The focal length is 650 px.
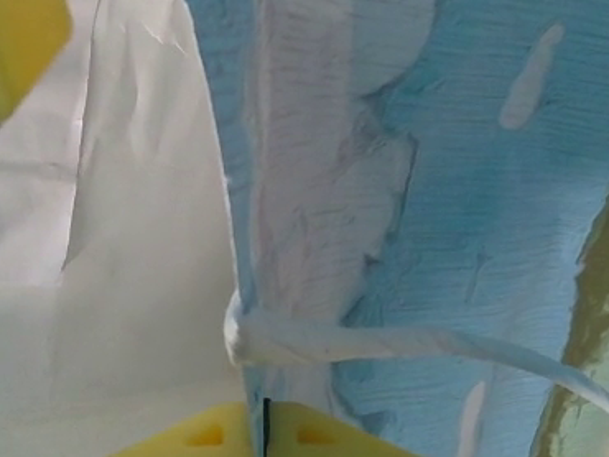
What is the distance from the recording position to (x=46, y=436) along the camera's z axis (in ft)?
0.66

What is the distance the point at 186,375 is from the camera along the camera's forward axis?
0.23 m

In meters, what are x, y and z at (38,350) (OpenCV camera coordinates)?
(-0.084, 0.039, 0.200)

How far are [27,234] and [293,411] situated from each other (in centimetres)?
13.9

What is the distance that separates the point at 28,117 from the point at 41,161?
0.047 feet

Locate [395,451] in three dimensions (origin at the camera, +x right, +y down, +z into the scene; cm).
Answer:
(1.0, 2.6, 7.7)

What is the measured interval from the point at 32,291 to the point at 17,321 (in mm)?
10

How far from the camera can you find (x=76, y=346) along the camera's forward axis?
8.10 inches

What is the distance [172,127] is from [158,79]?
0.02m

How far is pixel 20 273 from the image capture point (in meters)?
0.20

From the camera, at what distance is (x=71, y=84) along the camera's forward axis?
0.631 ft

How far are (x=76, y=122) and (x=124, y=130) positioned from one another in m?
0.01

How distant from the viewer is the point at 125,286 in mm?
213

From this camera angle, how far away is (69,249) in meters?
0.20

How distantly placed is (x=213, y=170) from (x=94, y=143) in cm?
4.1

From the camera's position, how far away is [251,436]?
0.08m

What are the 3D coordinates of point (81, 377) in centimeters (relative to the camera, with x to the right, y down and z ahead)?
(-7.3, 4.9, 20.7)

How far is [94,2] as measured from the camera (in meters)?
0.18
